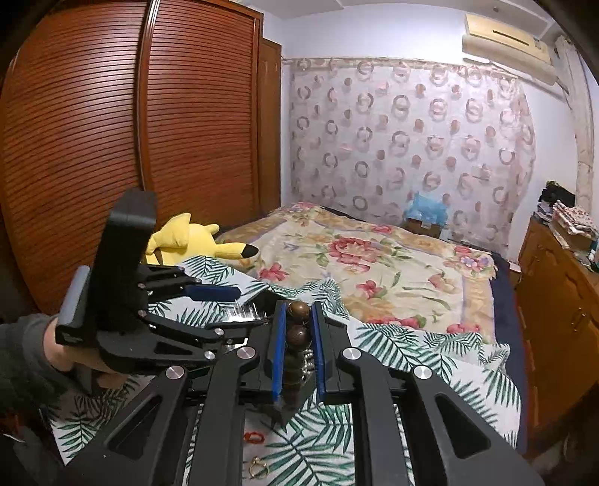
(1) How far is point 219,111 from where the picture was taken? Tell me briefly.
Solution: Point 219,111 sits 3.2 ft from the camera.
(2) What is the distance between the camera and point 354,274? Answer in a sentence.
Solution: Relative to the camera, point 354,274 sits at a depth of 3.1 ft.
(3) What's the camera depth reading for point 257,283? Answer in a sentence.
Solution: Relative to the camera, point 257,283 sits at a depth of 1.4 ft.
(4) Which is the far one, point 474,143 or point 370,89? Answer in a sentence.
Solution: Of point 474,143 and point 370,89, the one with the larger depth is point 370,89.
(5) i need the depth for point 236,208
Tell me briefly.
Solution: The depth of point 236,208 is 4.4 ft.
(6) What's the depth of point 388,98 in this frame? Answer in a sentence.
Solution: The distance between the camera and point 388,98 comes out to 5.0 ft.
